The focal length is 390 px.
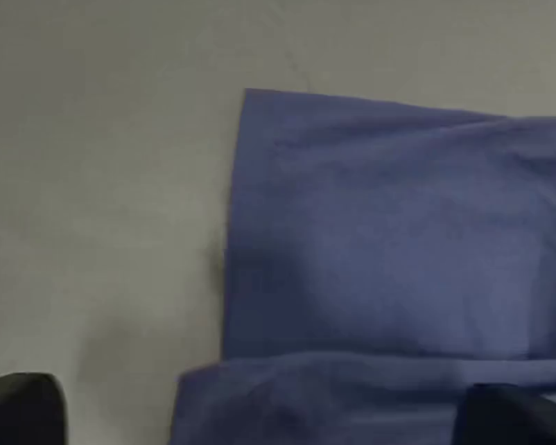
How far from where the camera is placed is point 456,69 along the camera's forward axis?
0.302 m

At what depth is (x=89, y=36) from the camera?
1.118ft

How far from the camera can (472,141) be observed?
21.9 centimetres

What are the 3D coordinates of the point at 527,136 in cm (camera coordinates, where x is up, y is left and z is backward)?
(5.5, -16.3, -22.0)

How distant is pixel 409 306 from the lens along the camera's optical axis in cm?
16.7

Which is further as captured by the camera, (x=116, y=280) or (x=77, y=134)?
(x=77, y=134)

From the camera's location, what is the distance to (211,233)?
0.634 ft

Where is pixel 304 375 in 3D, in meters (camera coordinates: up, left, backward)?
(-0.059, -0.011, -0.145)

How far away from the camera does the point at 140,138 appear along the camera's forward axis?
23.8cm

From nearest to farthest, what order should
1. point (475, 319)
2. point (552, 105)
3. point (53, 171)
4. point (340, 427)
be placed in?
point (340, 427) < point (475, 319) < point (53, 171) < point (552, 105)

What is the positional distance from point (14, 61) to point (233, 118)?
266mm

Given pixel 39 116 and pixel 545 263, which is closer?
pixel 545 263

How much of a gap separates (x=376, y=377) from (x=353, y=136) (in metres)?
0.136

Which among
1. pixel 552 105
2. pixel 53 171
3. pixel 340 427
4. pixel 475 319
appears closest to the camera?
pixel 340 427

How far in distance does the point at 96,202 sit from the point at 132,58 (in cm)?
16.7

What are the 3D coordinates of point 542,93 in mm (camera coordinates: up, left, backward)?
(113, -238, -289)

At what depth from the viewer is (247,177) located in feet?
0.681

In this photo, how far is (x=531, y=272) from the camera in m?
0.176

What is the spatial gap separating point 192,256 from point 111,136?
11.4 cm

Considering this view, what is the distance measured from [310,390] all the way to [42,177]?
0.199 m

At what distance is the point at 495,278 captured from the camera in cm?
17.5

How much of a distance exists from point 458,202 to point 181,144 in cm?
16.5
